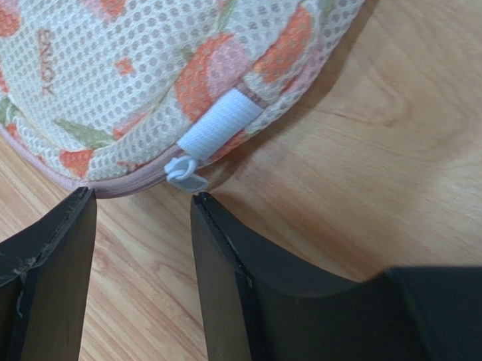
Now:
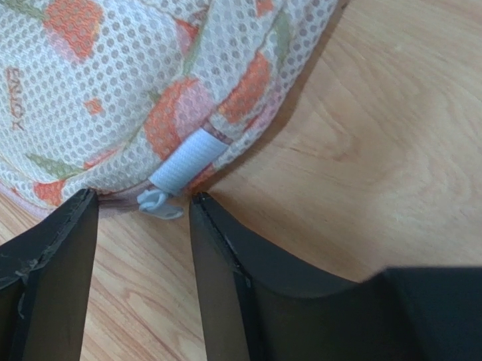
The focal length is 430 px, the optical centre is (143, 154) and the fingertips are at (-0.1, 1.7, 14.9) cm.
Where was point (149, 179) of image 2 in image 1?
[178, 144]
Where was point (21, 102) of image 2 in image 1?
[52, 65]
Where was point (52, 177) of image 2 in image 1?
[80, 145]
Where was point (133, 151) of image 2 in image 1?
[163, 113]
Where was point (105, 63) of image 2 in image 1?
[137, 20]
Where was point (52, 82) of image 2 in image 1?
[83, 42]
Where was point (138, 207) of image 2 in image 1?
[166, 178]
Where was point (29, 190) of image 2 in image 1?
[55, 158]
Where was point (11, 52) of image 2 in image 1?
[43, 13]
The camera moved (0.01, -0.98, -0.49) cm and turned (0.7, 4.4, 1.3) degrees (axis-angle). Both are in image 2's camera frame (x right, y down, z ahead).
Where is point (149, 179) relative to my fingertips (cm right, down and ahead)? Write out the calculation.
Same point in image 1: (178, 144)
Lens distortion: small
Without the rotation = (178, 144) rotated by (-0.7, -4.4, -1.3) degrees = (145, 149)
Shift in y = 149 − 179 = -30 px
Pixels from centre = 149 − 154 = -5 px
Depth = (focal length × move down − pixels from centre × move ahead) ÷ shift = (430 × (-0.98) − (-5) × (-0.49)) ÷ (-30) = (-421.4 − 2.45) ÷ (-30) = -423.85 ÷ (-30) = 14.1 cm
Right of the camera = (x − centre x) × depth ÷ focal length = (149 − 143) × 14.1 ÷ 430 = 0.2 cm
Down from the camera = (y − centre y) × depth ÷ focal length = (179 − 154) × 14.1 ÷ 430 = 0.8 cm
From the fingertips = (right, down, depth) − fingertips = (0.2, 0.8, 14.1) − (-0.1, 1.7, 14.9) = (0.3, -0.9, -0.8) cm
If I closed now, would that point be between the fingertips? maybe
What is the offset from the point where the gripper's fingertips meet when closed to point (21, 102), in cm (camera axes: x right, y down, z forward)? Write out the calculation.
Same point in image 1: (52, 65)
Lens distortion: small
Without the rotation = (52, 65) rotated by (-0.7, -4.4, -1.3) degrees = (15, 71)
Shift in y = 71 − 102 = -31 px
Pixels from centre = 71 − 154 = -83 px
Depth = (focal length × move down − pixels from centre × move ahead) ÷ shift = (430 × (-0.98) − (-83) × (-0.49)) ÷ (-31) = (-421.4 − 40.67) ÷ (-31) = -462.07 ÷ (-31) = 14.9 cm
Right of the camera = (x − centre x) × depth ÷ focal length = (21 − 143) × 14.9 ÷ 430 = -4.2 cm
Down from the camera = (y − centre y) × depth ÷ focal length = (102 − 154) × 14.9 ÷ 430 = -1.8 cm
From the fingertips = (right, down, depth) − fingertips = (-4.2, -1.8, 14.9) − (-0.1, 1.7, 14.9) = (-4.1, -3.5, 0.0) cm
If I closed now, would that point be between the fingertips? no
